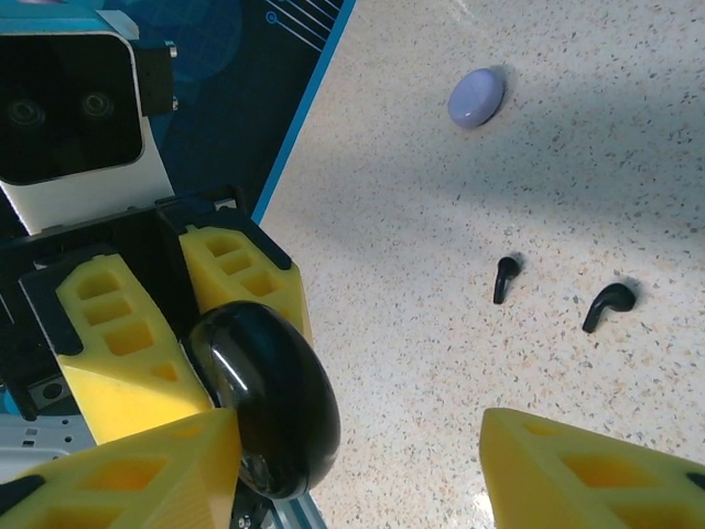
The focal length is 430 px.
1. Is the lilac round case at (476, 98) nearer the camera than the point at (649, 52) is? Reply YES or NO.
NO
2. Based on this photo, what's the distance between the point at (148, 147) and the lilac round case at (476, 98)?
27.7 centimetres
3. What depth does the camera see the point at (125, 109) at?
13.5 centimetres
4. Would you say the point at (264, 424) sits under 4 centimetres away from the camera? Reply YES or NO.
NO
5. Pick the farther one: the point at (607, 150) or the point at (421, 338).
the point at (421, 338)
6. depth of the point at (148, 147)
15.2 centimetres
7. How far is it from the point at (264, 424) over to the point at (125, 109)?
10.8 centimetres
